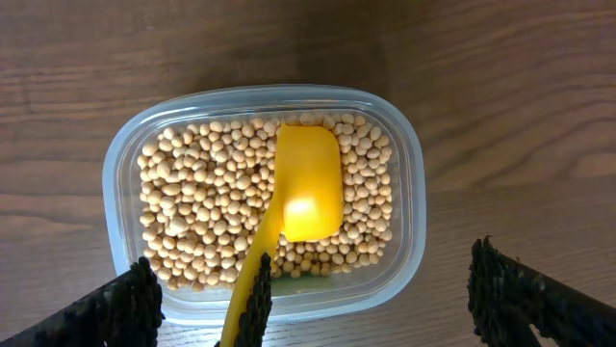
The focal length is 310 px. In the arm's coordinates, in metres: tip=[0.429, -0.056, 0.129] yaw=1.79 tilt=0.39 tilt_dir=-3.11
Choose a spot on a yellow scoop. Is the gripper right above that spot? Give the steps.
Yellow scoop: at (308, 188)
Where the gripper would land: (296, 234)
Gap right in the picture ≈ 0.005 m
Gap up in the picture ≈ 0.024 m
Picture right, in the arm's axes = (cos(yaw), sin(yaw)) = (cos(1.79), sin(1.79)) = (-0.217, 0.976)
Picture up, in the arm's axes = (-sin(yaw), cos(yaw)) = (-0.976, -0.217)
Move = gap right × picture right + gap up × picture up = 0.005 × (-0.217, 0.976) + 0.024 × (-0.976, -0.217) = (-0.025, 0.000) m
Goal = tip + move = (0.429, -0.056) + (-0.025, 0.000) = (0.404, -0.056) m
Length of the move = √((-0.025)² + 0.000²) = 0.025 m
Lined up (within 0.02 m)? 0.025 ≥ 0.02, so no
